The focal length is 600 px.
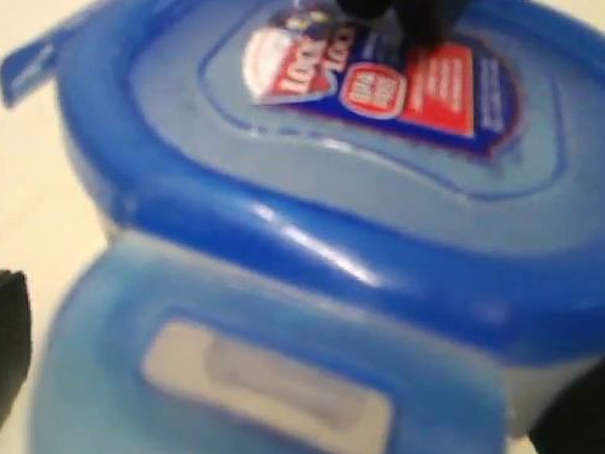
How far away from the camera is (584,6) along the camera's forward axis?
558 mm

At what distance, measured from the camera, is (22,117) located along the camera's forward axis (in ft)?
1.139

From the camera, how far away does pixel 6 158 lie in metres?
0.320

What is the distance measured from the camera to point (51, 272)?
10.64 inches

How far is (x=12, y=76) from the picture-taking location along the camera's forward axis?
36.6 centimetres

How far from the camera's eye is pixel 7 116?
347 mm
